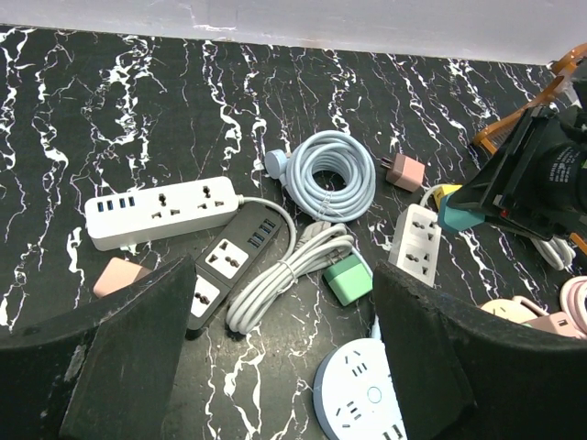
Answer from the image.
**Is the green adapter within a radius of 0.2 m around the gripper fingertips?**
no

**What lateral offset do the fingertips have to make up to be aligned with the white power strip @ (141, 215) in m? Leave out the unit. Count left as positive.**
0.153

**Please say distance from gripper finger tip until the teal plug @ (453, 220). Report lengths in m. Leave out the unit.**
0.300

